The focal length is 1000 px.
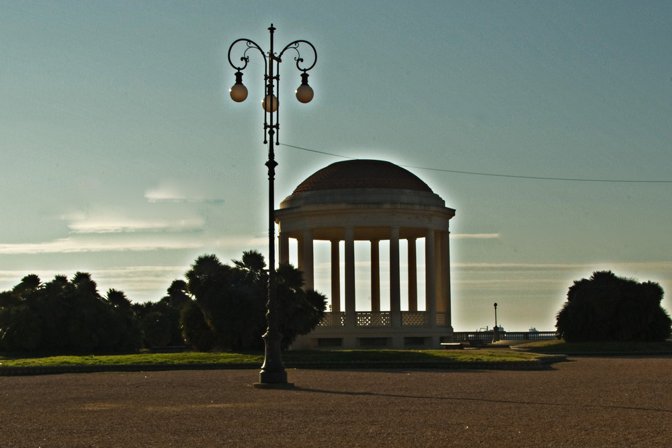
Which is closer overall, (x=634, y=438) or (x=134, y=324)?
(x=634, y=438)

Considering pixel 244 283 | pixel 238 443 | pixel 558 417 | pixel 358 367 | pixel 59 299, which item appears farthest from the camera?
pixel 59 299

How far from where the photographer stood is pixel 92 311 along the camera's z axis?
53.5 metres

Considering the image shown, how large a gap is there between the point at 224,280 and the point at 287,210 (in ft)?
43.6

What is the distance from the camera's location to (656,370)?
30250mm

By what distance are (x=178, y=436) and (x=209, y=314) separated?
96.1 feet

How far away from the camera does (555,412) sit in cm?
1655

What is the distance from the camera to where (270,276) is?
25469 millimetres

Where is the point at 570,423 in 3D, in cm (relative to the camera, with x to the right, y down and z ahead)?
(350, 297, 1491)

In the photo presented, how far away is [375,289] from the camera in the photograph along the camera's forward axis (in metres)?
60.1

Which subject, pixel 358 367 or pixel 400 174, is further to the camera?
pixel 400 174

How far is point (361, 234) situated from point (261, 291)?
17166 mm

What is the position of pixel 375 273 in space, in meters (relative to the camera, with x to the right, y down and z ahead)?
(2.42, 3.01, 60.53)

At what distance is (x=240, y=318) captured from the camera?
42.1 meters

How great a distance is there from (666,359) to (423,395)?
22632 millimetres

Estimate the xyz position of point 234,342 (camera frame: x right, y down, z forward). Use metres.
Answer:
(-4.31, 5.05, 42.72)

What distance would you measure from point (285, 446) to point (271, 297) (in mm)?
13086

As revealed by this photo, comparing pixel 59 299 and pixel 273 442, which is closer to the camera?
pixel 273 442

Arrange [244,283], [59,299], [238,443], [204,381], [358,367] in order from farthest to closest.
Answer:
[59,299] → [244,283] → [358,367] → [204,381] → [238,443]

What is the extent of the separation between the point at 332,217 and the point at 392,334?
280 inches

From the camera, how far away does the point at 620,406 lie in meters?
17.6

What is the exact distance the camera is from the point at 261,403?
1869 cm

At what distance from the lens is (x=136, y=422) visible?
15430 millimetres
